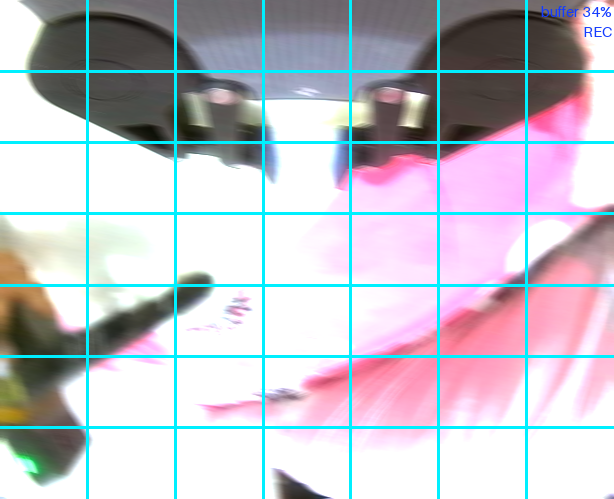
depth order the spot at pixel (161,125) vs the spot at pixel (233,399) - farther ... spot at pixel (233,399)
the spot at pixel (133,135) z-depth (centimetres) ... 7
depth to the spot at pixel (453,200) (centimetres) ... 21
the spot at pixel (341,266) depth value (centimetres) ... 26
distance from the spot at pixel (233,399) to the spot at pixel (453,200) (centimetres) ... 72
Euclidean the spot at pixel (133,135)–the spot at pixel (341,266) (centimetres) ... 22
